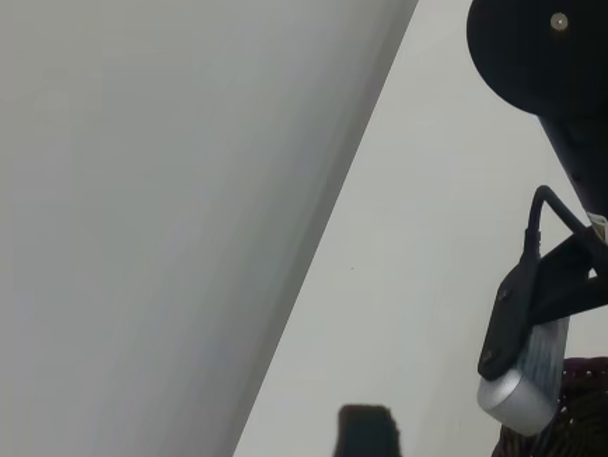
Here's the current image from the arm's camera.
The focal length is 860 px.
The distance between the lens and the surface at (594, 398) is 50.5 centimeters.
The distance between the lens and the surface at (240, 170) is 75.4 centimeters.
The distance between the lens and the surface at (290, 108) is 79.9 centimeters.
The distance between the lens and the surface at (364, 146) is 81.3 centimeters.
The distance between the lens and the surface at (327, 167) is 85.6 centimeters.
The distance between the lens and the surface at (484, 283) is 66.8 centimeters.
